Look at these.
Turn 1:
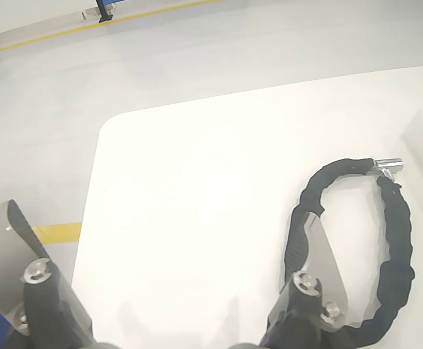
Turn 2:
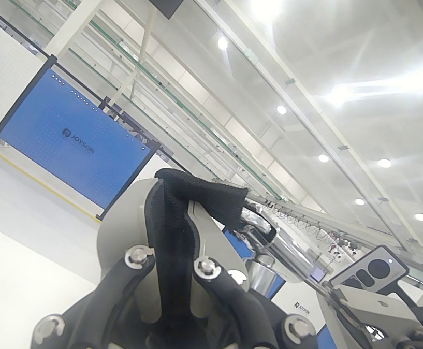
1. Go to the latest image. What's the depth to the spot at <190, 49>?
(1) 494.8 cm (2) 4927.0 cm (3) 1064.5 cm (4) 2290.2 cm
1
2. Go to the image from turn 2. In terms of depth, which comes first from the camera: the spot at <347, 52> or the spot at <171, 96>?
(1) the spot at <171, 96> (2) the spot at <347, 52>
2
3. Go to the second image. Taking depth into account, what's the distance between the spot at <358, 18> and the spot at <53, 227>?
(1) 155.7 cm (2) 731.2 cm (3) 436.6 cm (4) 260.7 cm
3
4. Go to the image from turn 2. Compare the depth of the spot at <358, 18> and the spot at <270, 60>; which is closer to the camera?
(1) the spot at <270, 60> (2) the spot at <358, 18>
2
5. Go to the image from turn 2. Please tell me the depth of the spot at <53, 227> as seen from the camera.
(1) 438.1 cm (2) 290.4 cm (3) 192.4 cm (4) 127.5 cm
3
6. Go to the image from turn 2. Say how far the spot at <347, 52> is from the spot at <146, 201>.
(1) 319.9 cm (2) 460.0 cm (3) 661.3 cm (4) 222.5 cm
2
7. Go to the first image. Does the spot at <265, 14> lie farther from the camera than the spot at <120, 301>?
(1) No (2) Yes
2
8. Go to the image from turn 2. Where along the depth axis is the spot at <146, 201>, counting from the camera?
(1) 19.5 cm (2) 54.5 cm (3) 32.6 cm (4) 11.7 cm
4
